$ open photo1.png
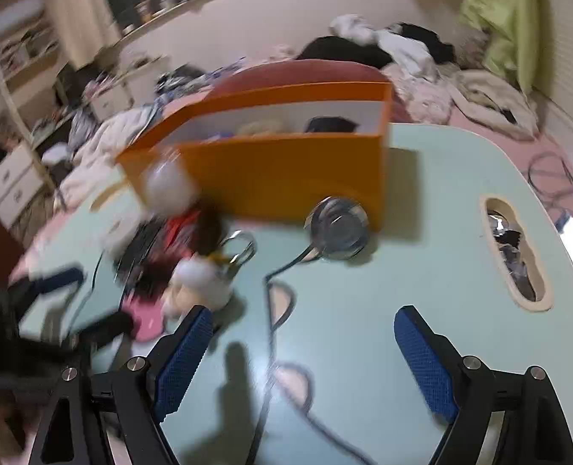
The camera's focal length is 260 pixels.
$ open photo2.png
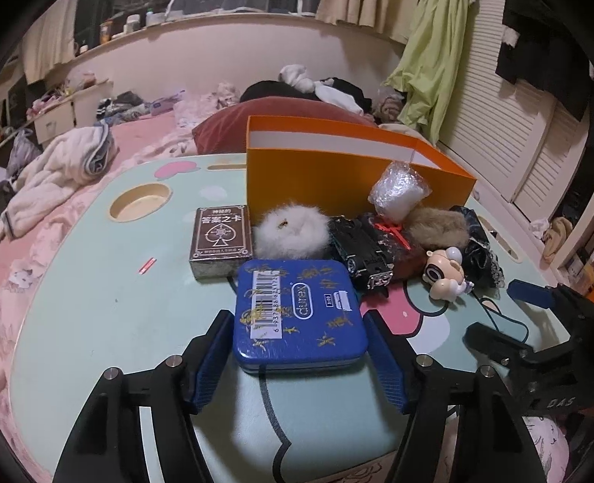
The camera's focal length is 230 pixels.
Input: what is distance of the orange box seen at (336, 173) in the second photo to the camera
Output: Looks like 17.3 centimeters.
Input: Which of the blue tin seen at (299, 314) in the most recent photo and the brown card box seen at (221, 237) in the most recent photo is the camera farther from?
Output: That's the brown card box.
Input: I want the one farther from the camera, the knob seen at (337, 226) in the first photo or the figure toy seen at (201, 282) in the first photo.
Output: That's the knob.
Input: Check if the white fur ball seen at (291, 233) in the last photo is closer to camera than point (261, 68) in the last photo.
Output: yes
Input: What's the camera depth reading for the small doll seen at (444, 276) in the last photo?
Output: I'd say 14.1 centimeters.
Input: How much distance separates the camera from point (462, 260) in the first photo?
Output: 13.1 centimeters from the camera.
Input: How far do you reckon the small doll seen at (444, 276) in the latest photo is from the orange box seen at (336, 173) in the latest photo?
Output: Straight line: 11.1 centimeters.
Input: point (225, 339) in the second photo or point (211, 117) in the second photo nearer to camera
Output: Point (225, 339) in the second photo is in front.
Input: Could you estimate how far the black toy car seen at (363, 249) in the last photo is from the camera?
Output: 14.8 centimeters.
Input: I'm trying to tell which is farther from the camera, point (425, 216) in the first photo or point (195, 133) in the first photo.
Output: Point (195, 133) in the first photo is further away.
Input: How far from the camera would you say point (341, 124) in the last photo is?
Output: It's 26.7 centimeters away.
